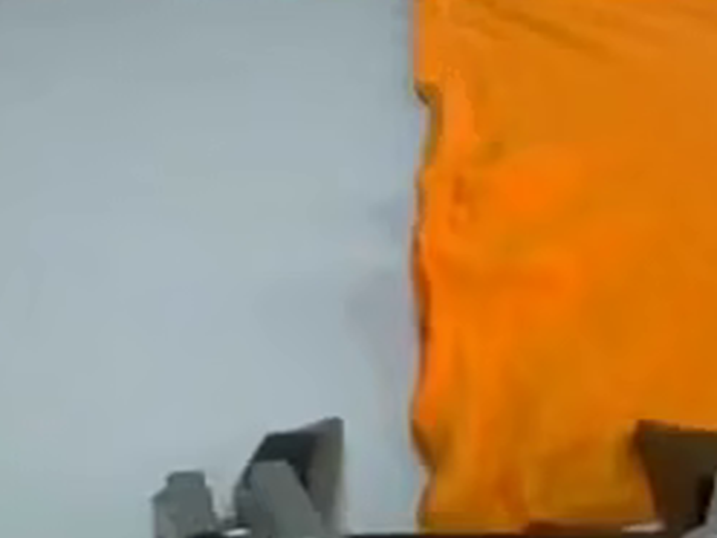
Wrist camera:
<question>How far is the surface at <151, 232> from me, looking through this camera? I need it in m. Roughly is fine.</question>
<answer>0.33 meters</answer>
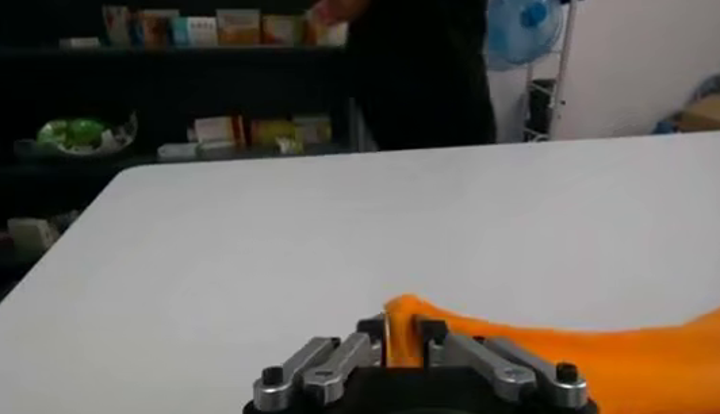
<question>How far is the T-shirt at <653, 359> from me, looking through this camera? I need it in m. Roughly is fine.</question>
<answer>0.27 meters</answer>
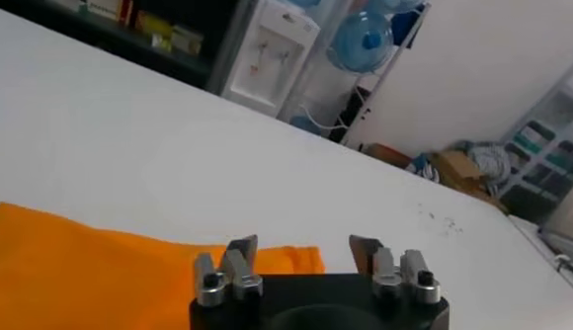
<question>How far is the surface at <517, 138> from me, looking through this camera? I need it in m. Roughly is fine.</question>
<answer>2.42 meters</answer>
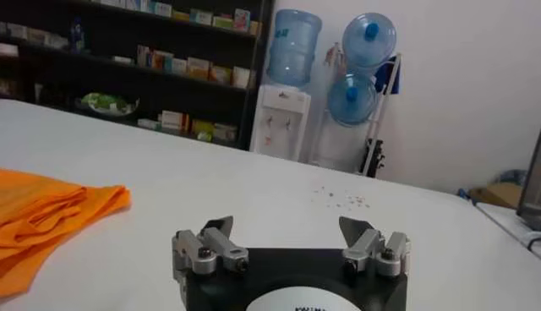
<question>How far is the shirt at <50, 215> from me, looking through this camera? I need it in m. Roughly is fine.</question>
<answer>0.30 meters</answer>
